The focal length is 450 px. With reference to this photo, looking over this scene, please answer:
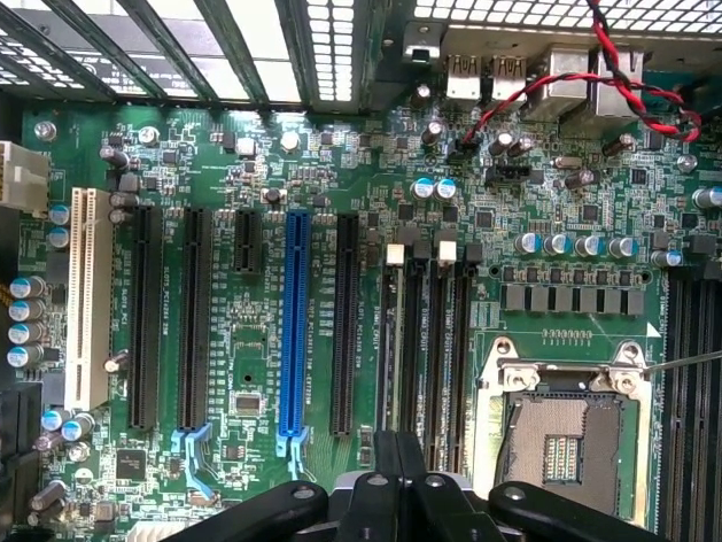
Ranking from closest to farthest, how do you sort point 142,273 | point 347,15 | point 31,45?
point 347,15 < point 31,45 < point 142,273

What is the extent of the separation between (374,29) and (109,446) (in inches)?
7.39

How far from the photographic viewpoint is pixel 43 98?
18.4 cm

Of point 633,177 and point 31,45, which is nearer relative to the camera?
point 31,45

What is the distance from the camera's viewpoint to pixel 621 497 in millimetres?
193

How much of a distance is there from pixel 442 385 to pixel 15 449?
16.9 centimetres

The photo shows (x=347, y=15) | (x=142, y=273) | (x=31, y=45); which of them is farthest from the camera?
(x=142, y=273)

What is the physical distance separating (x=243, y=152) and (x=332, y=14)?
84 mm

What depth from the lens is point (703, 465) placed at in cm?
19.4

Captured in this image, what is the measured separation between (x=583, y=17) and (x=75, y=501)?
0.27 meters

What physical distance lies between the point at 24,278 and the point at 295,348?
11.1 cm

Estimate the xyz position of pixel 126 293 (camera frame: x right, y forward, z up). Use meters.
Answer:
(-0.097, 0.186, -0.009)

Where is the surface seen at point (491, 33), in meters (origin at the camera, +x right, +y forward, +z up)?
(0.046, 0.158, 0.083)

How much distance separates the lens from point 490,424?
0.627ft

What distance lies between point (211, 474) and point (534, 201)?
179mm

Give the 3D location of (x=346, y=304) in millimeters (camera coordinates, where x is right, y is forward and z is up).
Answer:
(-6, 182, -14)

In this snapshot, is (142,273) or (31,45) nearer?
(31,45)

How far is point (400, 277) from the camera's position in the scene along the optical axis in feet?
0.61

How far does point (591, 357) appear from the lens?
0.19 meters

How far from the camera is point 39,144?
0.18 meters

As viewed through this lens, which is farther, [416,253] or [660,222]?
[660,222]

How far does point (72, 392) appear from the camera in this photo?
0.17 meters

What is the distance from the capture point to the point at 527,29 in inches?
6.18
